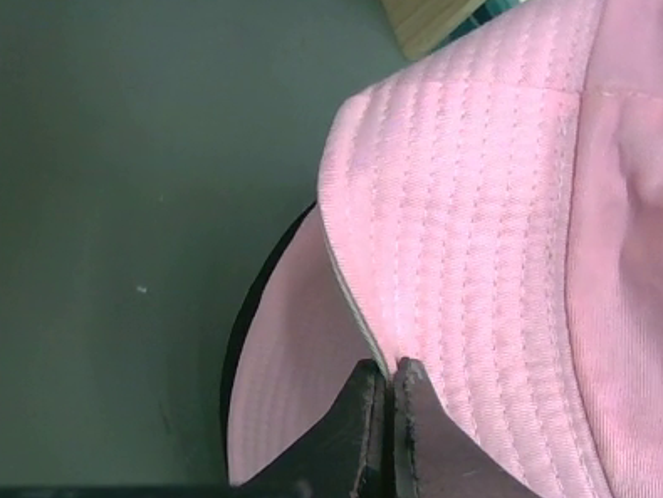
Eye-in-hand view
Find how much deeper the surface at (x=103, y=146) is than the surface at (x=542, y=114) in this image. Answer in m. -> 0.140 m
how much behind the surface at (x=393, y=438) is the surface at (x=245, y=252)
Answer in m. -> 0.247 m
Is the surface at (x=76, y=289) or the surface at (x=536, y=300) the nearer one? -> the surface at (x=536, y=300)
